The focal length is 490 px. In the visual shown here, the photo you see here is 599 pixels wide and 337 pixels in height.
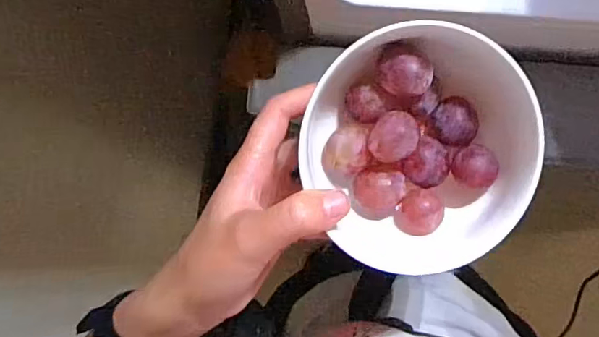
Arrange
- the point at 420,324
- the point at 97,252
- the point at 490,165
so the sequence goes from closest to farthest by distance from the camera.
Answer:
the point at 490,165, the point at 420,324, the point at 97,252

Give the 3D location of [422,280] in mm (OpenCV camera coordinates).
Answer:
(110, 100, 426)

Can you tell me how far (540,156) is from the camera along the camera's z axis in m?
0.225

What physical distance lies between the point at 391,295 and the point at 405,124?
22.3cm

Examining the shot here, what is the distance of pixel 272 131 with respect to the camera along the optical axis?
27.1 cm

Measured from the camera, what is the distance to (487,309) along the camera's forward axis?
42.9 centimetres

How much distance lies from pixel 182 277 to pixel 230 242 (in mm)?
35

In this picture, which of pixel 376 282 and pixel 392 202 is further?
pixel 376 282

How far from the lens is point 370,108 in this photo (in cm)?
25.8

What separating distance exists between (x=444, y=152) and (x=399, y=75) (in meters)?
0.051

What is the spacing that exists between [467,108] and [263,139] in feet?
0.368

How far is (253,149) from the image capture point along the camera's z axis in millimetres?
266

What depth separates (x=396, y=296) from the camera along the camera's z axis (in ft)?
1.390

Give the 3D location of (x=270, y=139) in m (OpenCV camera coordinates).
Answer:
(-0.015, -0.015, 0.271)

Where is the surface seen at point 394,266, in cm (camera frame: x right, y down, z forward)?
(4.7, 4.8, 23.8)

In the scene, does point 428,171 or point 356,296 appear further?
point 356,296

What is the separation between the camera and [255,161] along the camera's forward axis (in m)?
0.264

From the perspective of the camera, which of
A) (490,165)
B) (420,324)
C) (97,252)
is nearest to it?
(490,165)

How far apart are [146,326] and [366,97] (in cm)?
17.1

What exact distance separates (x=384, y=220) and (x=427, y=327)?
0.559ft

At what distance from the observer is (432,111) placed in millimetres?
267

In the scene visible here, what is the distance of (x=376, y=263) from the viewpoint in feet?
0.783

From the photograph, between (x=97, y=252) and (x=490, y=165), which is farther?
(x=97, y=252)
